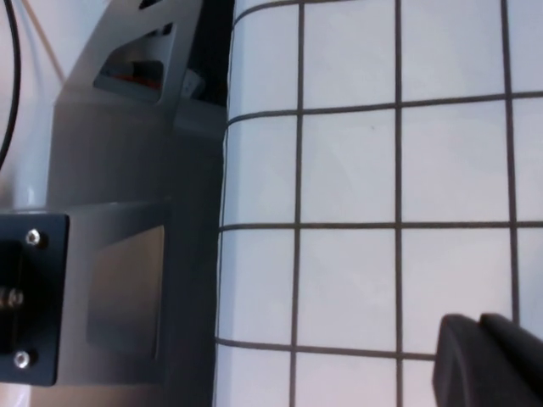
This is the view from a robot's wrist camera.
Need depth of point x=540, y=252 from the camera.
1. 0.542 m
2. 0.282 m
2.
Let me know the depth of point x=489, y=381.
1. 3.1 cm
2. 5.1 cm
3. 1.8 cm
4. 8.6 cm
4.
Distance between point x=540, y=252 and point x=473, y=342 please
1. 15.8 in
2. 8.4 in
2.
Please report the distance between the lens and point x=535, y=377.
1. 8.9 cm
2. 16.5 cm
1.
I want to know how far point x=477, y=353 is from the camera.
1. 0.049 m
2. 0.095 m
2.
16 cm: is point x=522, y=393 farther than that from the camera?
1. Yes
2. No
2.
